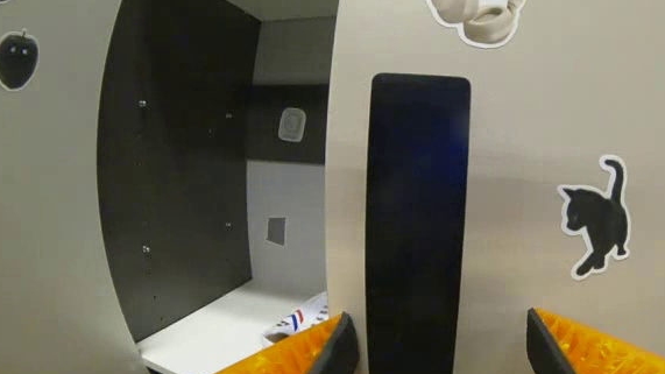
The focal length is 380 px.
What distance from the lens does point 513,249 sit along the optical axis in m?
0.129

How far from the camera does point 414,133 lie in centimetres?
13.2

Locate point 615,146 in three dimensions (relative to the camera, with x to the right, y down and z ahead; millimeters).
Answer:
(106, -15, 111)

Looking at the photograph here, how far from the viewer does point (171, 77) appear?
1.150 ft

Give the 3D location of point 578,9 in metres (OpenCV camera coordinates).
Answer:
(0.091, -0.078, 0.106)

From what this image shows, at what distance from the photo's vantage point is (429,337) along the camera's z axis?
14.3 centimetres

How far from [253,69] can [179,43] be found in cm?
15.1

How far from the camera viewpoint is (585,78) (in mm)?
111

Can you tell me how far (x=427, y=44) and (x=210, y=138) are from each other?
0.357 metres

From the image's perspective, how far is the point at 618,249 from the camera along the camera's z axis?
11.6 centimetres

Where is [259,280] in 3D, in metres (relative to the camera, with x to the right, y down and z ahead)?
(-0.115, 0.157, 0.543)

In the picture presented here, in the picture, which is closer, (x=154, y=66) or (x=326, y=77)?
(x=154, y=66)

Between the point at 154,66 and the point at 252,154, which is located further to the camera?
the point at 252,154

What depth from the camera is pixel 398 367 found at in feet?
0.489

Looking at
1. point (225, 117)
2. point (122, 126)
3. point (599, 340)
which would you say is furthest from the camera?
point (225, 117)

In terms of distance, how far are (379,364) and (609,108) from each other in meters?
0.156

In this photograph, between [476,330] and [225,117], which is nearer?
[476,330]

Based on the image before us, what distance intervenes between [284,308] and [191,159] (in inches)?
9.23

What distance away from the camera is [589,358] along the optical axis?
3.39 inches

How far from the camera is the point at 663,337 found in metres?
0.113

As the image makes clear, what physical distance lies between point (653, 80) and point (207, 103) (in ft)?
1.384

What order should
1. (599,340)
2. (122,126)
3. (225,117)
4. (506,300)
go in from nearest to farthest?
(599,340), (506,300), (122,126), (225,117)

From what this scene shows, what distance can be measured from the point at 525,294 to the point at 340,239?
0.078m
